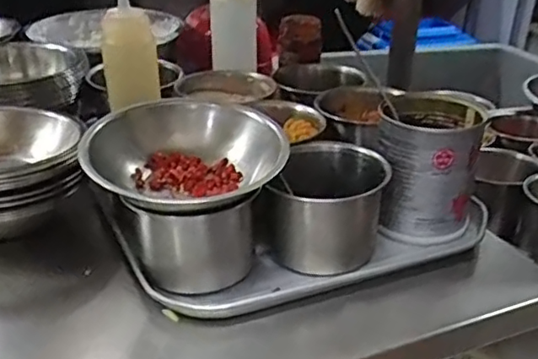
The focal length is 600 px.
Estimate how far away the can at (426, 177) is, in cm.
59.3
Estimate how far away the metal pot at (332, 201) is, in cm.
56.2
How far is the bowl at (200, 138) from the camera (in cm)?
50.7
